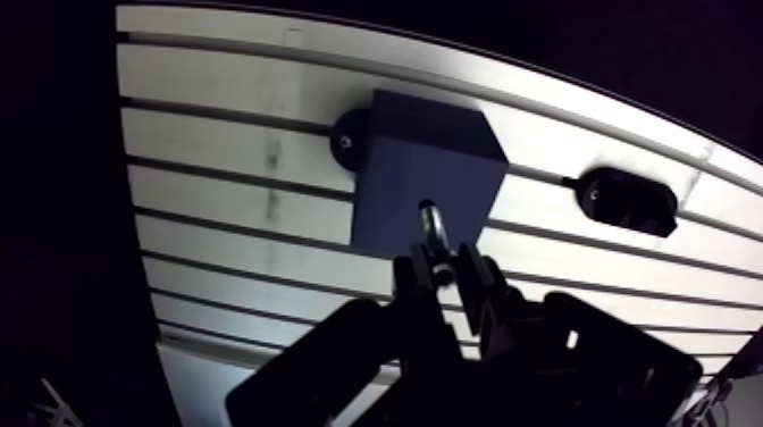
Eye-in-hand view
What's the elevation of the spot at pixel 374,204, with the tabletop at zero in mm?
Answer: 72 millimetres
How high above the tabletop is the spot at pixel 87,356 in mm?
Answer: 0 millimetres
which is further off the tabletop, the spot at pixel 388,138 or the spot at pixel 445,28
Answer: the spot at pixel 388,138
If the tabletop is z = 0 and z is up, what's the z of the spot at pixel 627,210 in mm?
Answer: 35 millimetres
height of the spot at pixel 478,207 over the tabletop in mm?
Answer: 71 millimetres
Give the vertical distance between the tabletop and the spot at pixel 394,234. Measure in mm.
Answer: 72 millimetres
